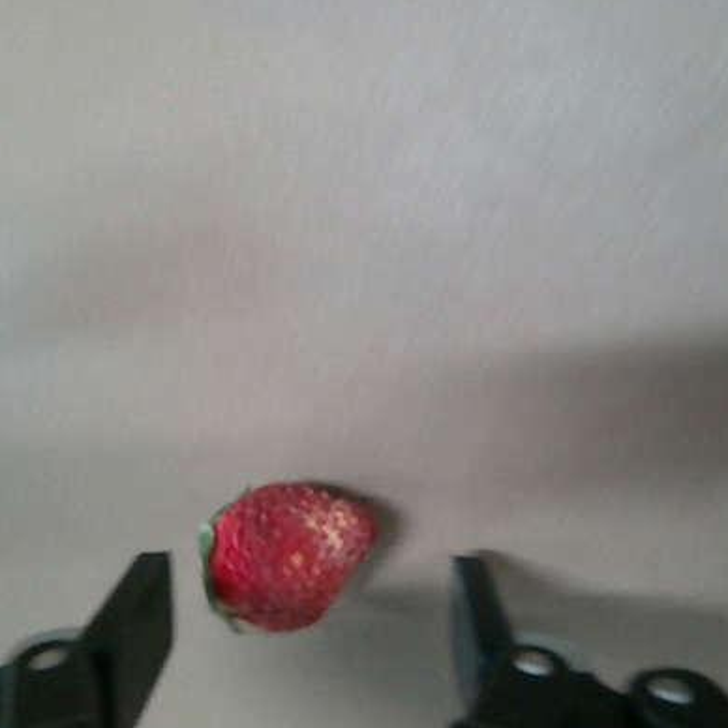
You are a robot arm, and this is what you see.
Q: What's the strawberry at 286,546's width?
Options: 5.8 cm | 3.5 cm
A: 3.5 cm
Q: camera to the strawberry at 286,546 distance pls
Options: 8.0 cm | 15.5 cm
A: 15.5 cm
